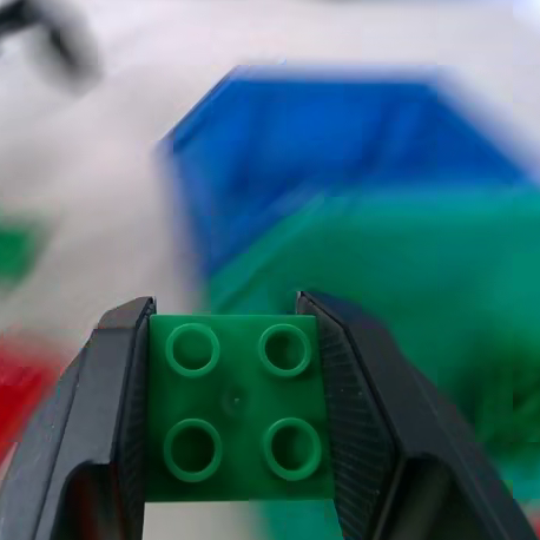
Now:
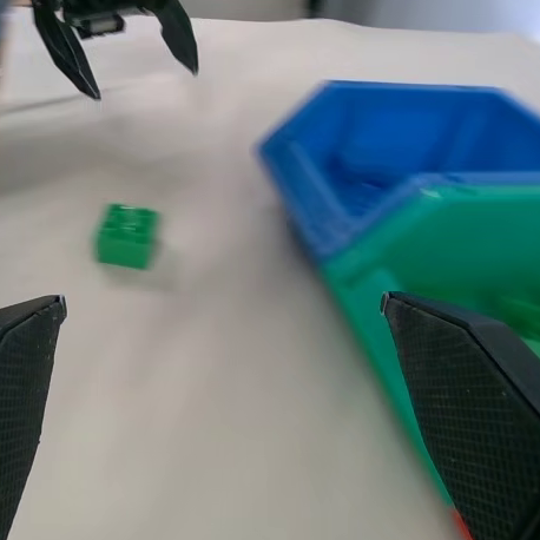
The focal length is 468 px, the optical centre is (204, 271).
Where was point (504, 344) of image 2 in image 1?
on the gripper
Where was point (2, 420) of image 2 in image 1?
on the gripper
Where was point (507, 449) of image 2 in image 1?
on the gripper
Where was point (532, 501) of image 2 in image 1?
on the gripper
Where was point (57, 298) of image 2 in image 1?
on the gripper
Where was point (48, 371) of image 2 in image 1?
on the gripper
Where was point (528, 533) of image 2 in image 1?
on the gripper
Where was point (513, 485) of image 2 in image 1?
on the gripper
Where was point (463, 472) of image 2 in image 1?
on the gripper
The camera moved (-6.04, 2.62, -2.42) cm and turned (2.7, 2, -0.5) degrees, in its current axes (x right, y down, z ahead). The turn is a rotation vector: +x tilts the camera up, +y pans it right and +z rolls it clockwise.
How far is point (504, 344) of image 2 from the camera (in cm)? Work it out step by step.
In image 1: it moves with the camera, so can't triangulate
Depth by eye ≈ 7.0 cm
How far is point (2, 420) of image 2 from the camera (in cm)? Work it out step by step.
In image 1: it moves with the camera, so can't triangulate
Depth by eye ≈ 6.9 cm
